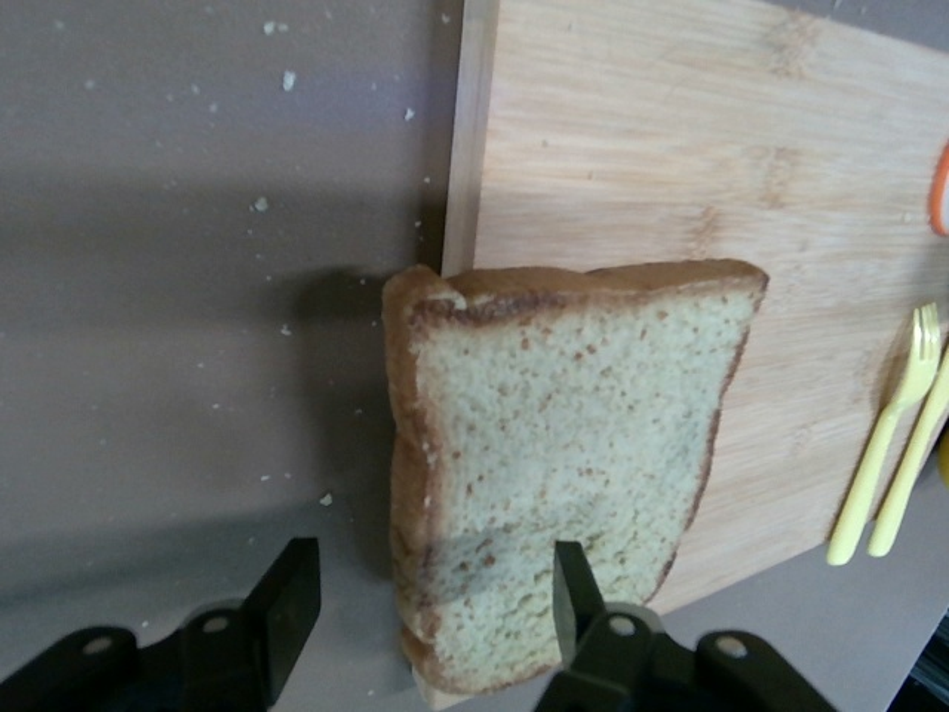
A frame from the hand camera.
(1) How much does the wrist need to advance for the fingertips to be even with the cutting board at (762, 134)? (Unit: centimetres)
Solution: Approximately 2.1cm.
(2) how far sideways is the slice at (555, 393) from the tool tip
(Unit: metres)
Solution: 0.030m right.
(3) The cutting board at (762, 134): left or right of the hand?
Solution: Right.
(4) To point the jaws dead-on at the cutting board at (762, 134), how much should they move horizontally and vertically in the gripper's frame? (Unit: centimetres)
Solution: 9.7cm right, 12.6cm up.
